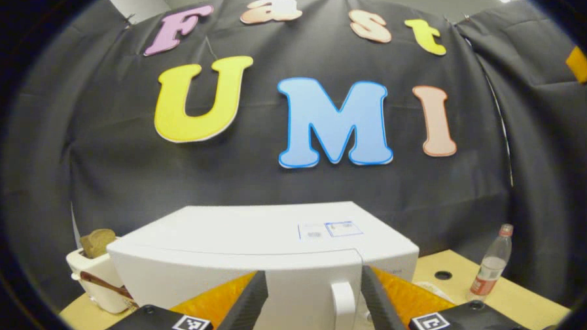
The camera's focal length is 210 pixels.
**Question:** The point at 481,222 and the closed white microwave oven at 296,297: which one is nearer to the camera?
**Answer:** closed white microwave oven at 296,297

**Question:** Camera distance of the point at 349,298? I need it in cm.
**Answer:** 16.7

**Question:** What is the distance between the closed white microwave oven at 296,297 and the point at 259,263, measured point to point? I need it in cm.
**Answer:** 6.1

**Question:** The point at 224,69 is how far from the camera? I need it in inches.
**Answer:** 23.9

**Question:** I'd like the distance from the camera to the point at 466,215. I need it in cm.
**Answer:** 56.8

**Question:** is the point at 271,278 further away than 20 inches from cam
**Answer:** No.

